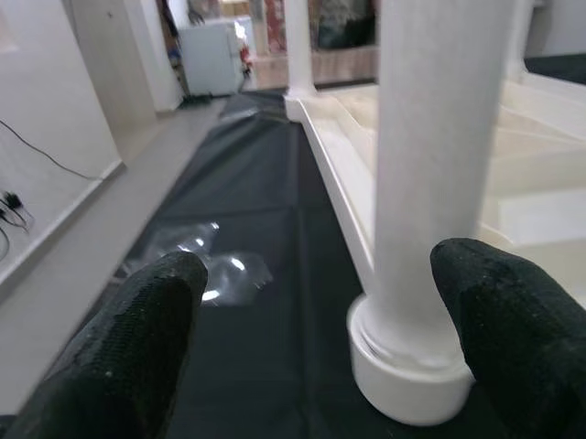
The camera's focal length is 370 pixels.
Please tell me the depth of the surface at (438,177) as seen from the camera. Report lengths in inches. 4.9 in.
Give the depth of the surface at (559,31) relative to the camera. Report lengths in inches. 37.0 in.
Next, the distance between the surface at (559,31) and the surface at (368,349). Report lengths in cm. 113.0 cm.
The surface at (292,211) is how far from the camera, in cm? 35.4 cm.
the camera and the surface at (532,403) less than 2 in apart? No.
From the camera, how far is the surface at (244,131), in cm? 57.6 cm.
